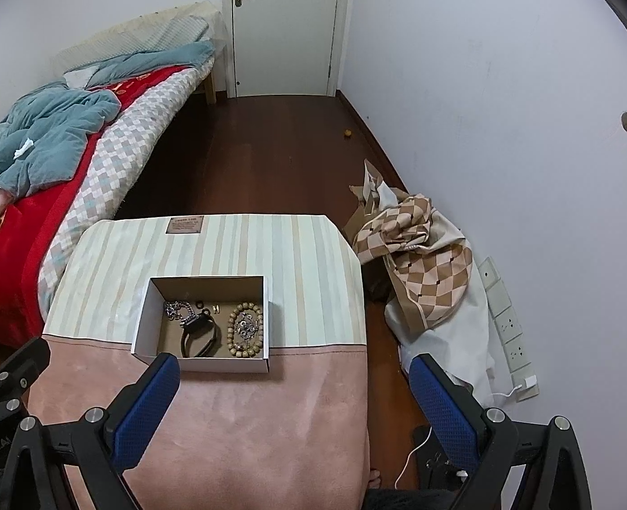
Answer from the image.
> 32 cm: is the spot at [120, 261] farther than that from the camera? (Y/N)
Y
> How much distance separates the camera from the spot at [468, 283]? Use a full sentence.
The distance between the lens and the spot at [468, 283] is 77.4 cm.
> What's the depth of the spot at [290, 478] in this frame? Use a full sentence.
The camera is separated from the spot at [290, 478] by 27.5 cm.
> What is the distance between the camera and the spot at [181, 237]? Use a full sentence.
From the viewpoint of this photo, the spot at [181, 237] is 50.1 cm away.
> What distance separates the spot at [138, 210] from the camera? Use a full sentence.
The estimated depth of the spot at [138, 210] from the camera is 115.5 cm.
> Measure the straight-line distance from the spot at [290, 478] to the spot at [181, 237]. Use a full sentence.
The Euclidean distance from the spot at [290, 478] to the spot at [181, 237] measures 46.2 cm.
